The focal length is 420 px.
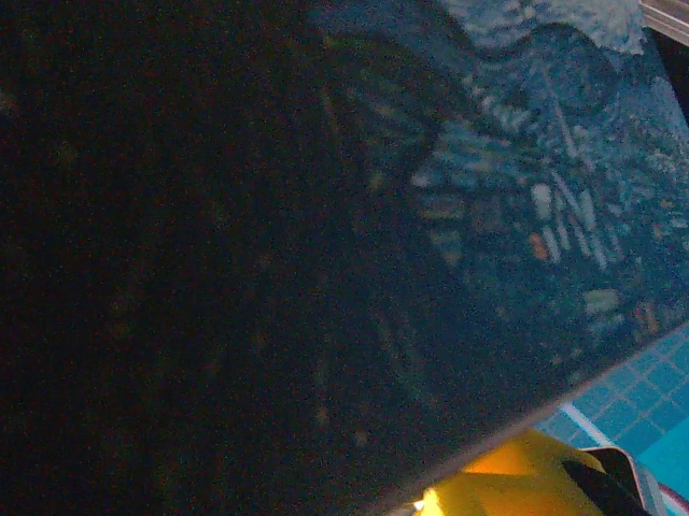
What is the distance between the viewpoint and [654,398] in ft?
1.885

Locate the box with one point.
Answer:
(269, 269)

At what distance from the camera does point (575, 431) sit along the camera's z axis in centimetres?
61.4

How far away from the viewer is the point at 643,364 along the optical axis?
1.902 feet

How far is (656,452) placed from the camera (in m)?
0.567

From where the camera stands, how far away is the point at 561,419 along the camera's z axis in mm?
624
